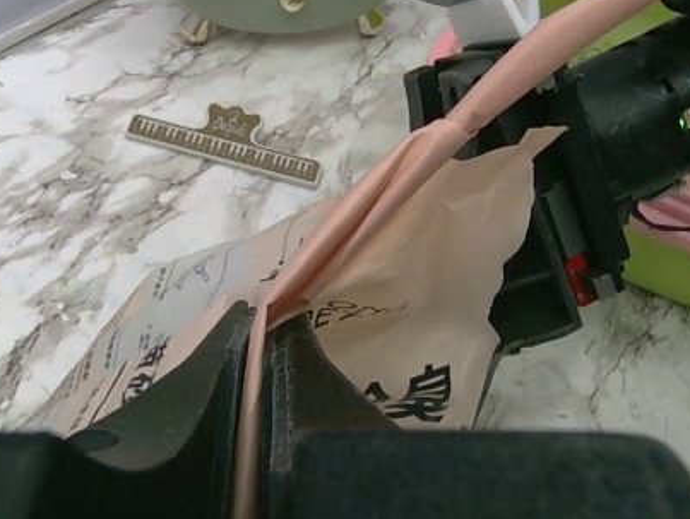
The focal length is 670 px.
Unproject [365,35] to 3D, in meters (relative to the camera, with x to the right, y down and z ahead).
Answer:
(0.018, -0.199, 0.591)

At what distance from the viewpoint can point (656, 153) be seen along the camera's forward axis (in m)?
0.24

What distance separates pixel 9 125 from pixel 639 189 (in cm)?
43.1

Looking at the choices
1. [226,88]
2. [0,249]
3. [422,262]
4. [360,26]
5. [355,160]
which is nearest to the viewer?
[422,262]

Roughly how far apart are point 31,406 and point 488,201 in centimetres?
29.6

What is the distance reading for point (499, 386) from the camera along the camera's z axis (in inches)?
15.64

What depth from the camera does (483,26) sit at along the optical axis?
9.36 inches

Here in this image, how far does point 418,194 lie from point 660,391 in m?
0.33

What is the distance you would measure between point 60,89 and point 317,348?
47.6 cm

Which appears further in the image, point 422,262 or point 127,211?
point 127,211

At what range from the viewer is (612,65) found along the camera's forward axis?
241mm

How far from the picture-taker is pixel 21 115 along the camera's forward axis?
0.49m

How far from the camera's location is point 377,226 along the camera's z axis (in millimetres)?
133

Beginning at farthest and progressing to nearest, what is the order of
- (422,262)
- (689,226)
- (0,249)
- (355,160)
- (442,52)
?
(355,160) → (442,52) → (0,249) → (689,226) → (422,262)

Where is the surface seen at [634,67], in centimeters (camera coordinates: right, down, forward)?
(10.1, -6.7, 23.9)

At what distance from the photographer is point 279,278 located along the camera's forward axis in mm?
124

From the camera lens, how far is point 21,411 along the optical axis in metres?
0.35

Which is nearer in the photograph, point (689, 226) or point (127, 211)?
point (689, 226)

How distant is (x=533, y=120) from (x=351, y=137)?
29.3 cm

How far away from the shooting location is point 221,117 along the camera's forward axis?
48.4 centimetres

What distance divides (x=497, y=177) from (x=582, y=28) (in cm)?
3.7

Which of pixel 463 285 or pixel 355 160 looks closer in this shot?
pixel 463 285

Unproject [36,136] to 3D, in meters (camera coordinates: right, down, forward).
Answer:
(-0.227, -0.091, 0.475)
